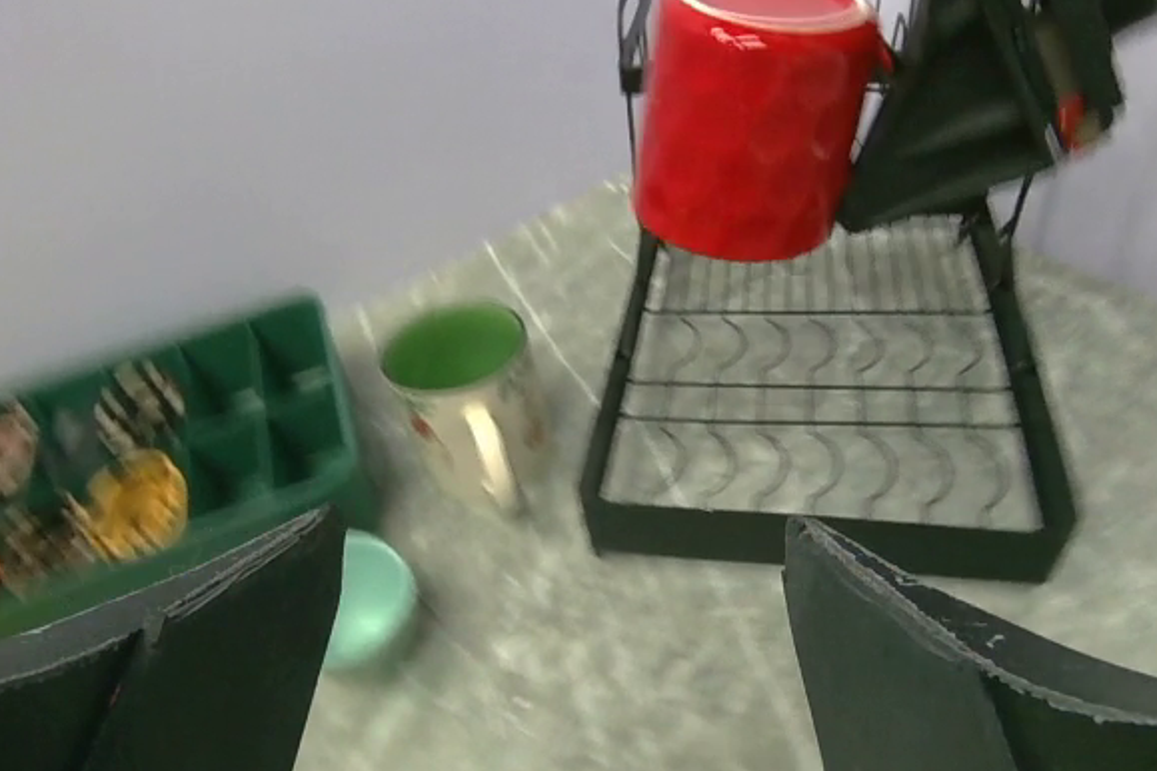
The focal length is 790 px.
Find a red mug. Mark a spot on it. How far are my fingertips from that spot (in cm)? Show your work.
Where the fingertips would meet: at (561, 533), depth ~ 14.9 cm
Red mug: at (766, 50), depth ~ 25.9 cm
Forward = object depth - fingertip depth = 25.9 - 14.9 = 11.0 cm
Right of the fingertips ~ 6.4 cm
Down from the fingertips ~ -14.7 cm
Total distance = sqrt(forward**2 + right**2 + down**2) = sqrt(11.0**2 + 6.4**2 + (-14.7)**2) = 19.4 cm
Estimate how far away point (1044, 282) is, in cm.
66.4
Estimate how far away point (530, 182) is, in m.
0.828
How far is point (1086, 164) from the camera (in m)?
0.648
